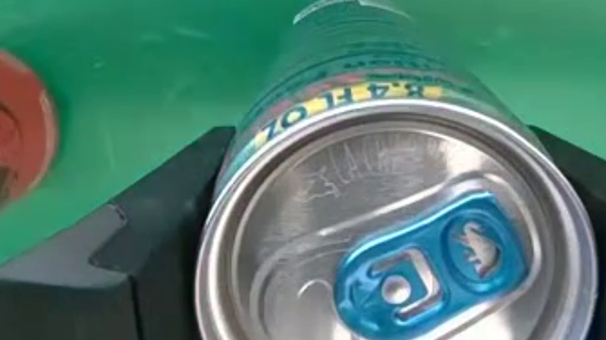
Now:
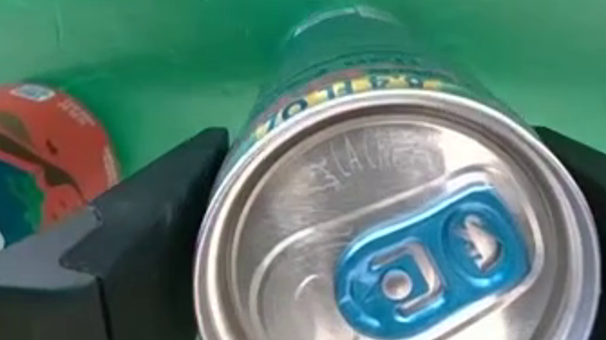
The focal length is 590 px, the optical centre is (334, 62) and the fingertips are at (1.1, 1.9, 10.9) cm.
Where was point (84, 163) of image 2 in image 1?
[21, 99]
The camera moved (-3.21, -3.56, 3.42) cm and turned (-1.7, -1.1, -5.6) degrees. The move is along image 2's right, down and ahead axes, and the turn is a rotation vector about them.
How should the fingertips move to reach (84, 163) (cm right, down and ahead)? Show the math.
Match in image 1: (21, 99)
Lens distortion: small
Without the rotation = (21, 99) rotated by (1.7, 1.1, 5.6) degrees = (34, 51)
Parallax in y = 51 - 163 = -112 px
Pixels from centre = 51 - 62 = -11 px
Depth = (focal length × move down - pixels from centre × move ahead) / parallax = (590 × (-3.56) - (-11) × 3.42) / (-112) = (-2100.4 - (-37.62)) / (-112) = -2062.78 / (-112) = 18.4 cm
Right of the camera = (x - centre x) × depth / focal length = (84 - 334) × 18.4 / 590 = -7.8 cm
Down from the camera = (y - centre y) × depth / focal length = (163 - 62) × 18.4 / 590 = 3.1 cm
Offset = (right, down, depth) - fingertips = (-7.8, 3.1, 18.4) - (1.1, 1.9, 10.9) = (-8.9, 1.2, 7.5) cm
Between the fingers? no
